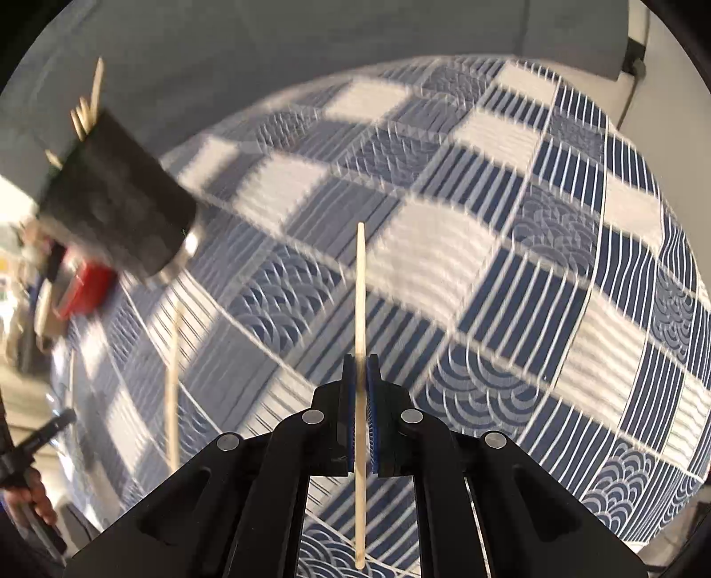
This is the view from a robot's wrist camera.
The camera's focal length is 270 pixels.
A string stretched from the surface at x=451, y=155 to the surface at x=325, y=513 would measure 0.28 m.
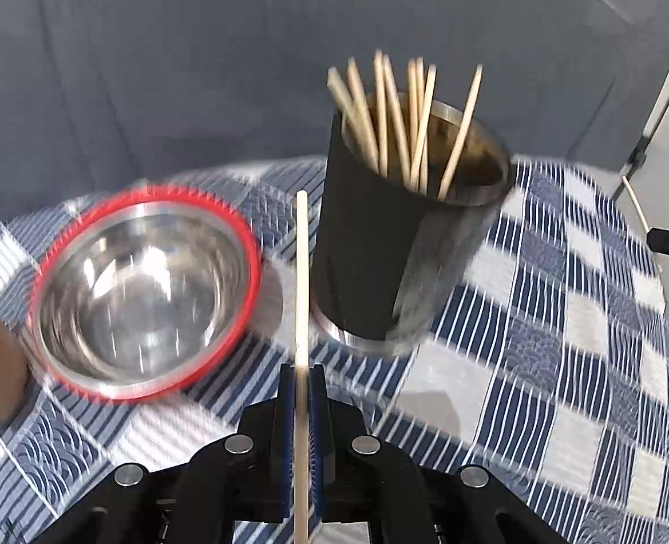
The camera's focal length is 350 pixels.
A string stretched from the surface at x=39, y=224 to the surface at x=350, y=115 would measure 0.37 m.
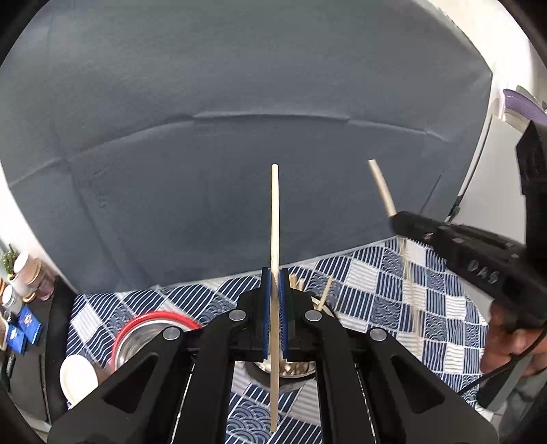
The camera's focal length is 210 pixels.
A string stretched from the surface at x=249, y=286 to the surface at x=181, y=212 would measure 0.21 m.
